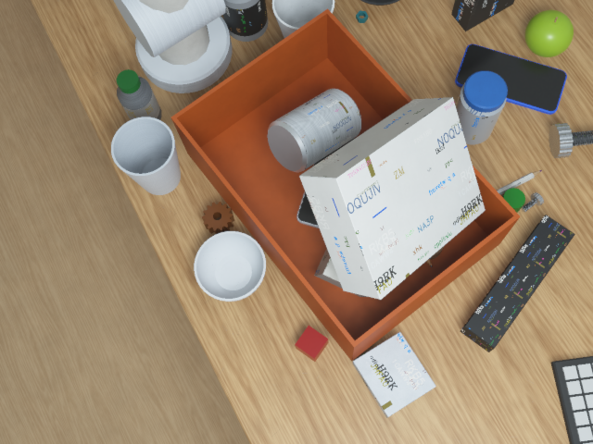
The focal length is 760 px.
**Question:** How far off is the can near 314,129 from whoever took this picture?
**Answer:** I'd estimate 95.9 centimetres.

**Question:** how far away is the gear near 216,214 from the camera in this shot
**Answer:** I'd say 105.5 centimetres.

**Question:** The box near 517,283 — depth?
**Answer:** About 98.3 centimetres.

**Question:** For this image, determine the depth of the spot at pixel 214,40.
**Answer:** Roughly 111.9 centimetres from the viewpoint.

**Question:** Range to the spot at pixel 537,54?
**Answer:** Somewhere near 110.2 centimetres.

